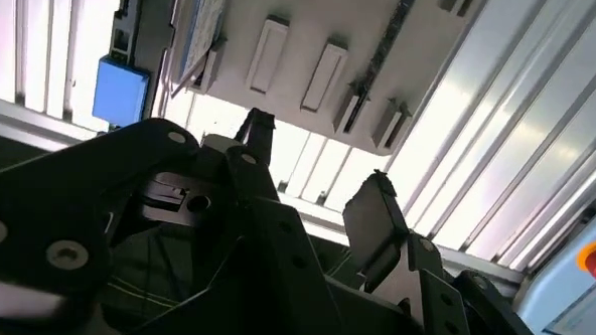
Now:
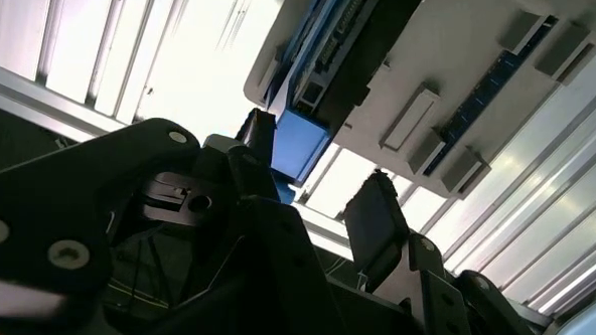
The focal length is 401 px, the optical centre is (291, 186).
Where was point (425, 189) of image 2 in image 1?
[359, 149]
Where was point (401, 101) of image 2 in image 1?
[310, 60]
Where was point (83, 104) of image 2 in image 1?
[13, 103]
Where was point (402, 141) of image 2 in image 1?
[319, 101]
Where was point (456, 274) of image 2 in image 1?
hidden
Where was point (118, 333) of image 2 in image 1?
on the gripper
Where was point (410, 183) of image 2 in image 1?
[345, 146]
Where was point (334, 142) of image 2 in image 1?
hidden
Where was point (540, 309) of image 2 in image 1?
[511, 264]
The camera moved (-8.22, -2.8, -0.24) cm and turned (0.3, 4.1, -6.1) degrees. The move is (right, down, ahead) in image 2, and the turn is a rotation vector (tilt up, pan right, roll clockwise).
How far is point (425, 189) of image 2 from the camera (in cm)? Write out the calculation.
Same point in image 1: (359, 149)
Lens distortion: small
With the camera's turn undone = (359, 149) rotated by (-0.3, -4.1, 6.1) degrees = (333, 157)
Shift in x = 333 − 425 = -92 px
Pixels from centre = 333 − 291 = 42 px
Depth = (focal length × move right − pixels from centre × move ahead) ÷ shift = (401 × (-8.22) − 42 × (-0.24)) ÷ (-92) = (-3296.22 − (-10.08)) ÷ (-92) = -3286.14 ÷ (-92) = 35.7 cm
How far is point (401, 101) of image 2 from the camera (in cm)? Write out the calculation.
Same point in image 1: (310, 60)
Lens distortion: small
With the camera's turn undone = (310, 60) rotated by (-0.3, -4.1, 6.1) degrees = (294, 64)
Shift in x = 294 − 401 = -107 px
Pixels from centre = 294 − 291 = 3 px
Depth = (focal length × move right − pixels from centre × move ahead) ÷ shift = (401 × (-8.22) − 3 × (-0.24)) ÷ (-107) = (-3296.22 − (-0.72)) ÷ (-107) = -3295.5 ÷ (-107) = 30.8 cm
